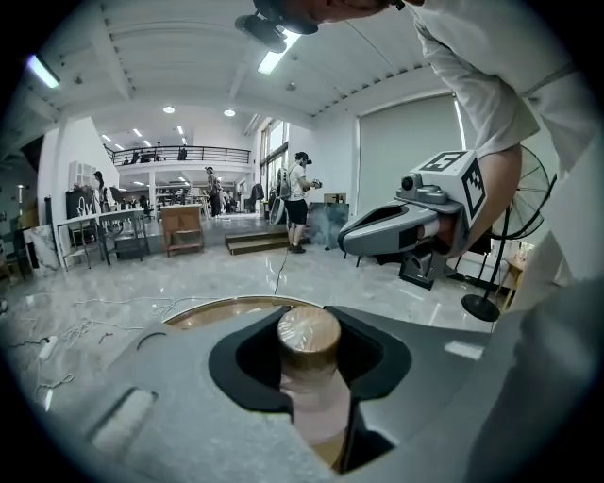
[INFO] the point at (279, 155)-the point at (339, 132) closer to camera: The point at (339, 132)
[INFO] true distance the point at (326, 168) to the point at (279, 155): 3.0 m
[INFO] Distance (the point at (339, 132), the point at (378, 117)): 0.8 m
